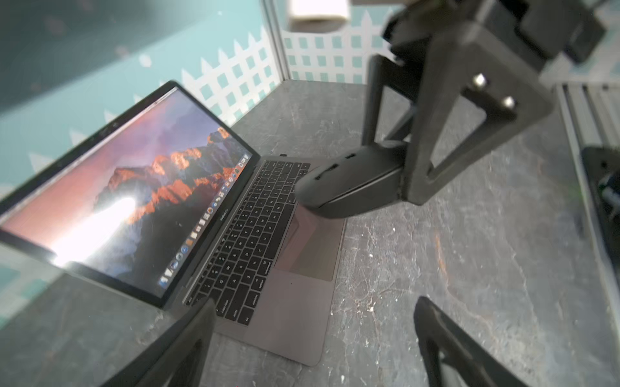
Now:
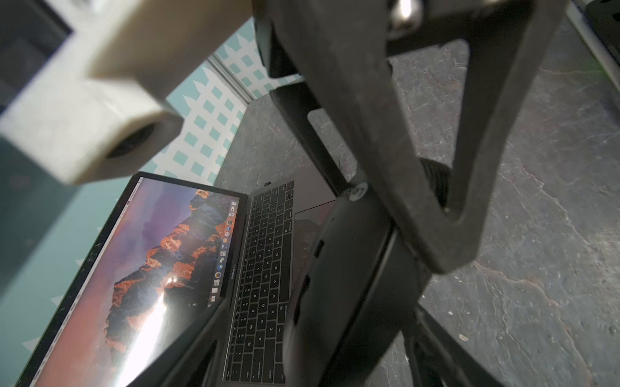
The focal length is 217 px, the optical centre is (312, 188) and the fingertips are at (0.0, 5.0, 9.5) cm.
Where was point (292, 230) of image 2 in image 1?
[296, 204]
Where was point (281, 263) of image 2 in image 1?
[276, 226]
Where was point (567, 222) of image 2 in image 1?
[524, 287]
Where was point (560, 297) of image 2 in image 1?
[502, 337]
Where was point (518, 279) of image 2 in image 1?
[475, 314]
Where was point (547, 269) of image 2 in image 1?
[499, 314]
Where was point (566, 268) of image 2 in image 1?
[513, 318]
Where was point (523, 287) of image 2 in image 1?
[477, 321]
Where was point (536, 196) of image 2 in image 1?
[508, 261]
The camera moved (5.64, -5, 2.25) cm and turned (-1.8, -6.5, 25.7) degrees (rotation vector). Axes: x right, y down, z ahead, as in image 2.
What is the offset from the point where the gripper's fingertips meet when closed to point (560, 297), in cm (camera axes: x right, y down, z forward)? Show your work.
Match in image 1: (502, 337)
Lens distortion: small
Corrected for the turn = (502, 337) rotated by (1.8, 6.5, -25.7) degrees = (599, 233)
Disparity in y = 233 − 297 = -64 px
Pixels from centre = 233 − 188 = 45 px
Depth = (focal length × move down − pixels from centre × move ahead) / disparity = (217 × (-5) − 45 × 2.25) / (-64) = (-1085 − 101.25) / (-64) = -1186.25 / (-64) = 18.5 cm
Right of the camera ≈ 21.2 cm
Down from the camera ≈ 8.7 cm
Offset = (right, down, depth) − fingertips = (21.2, 8.7, 18.5) − (0.0, 5.0, 9.5) = (21.2, 3.7, 9.0) cm
If I closed now, would that point be between the fingertips? no
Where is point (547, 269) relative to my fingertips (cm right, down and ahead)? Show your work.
Match in image 1: (499, 314)
Lens distortion: small
Corrected for the turn = (499, 314) rotated by (1.8, 6.5, -25.7) degrees = (585, 211)
Disparity in y = 211 − 269 = -58 px
Pixels from centre = 211 − 188 = 23 px
Depth = (focal length × move down − pixels from centre × move ahead) / disparity = (217 × (-5) − 23 × 2.25) / (-58) = (-1085 − 51.75) / (-58) = -1136.75 / (-58) = 19.6 cm
Right of the camera ≈ 21.3 cm
Down from the camera ≈ 6.9 cm
Offset = (right, down, depth) − fingertips = (21.3, 6.9, 19.6) − (0.0, 5.0, 9.5) = (21.3, 1.9, 10.1) cm
If I closed now, would that point be between the fingertips? no
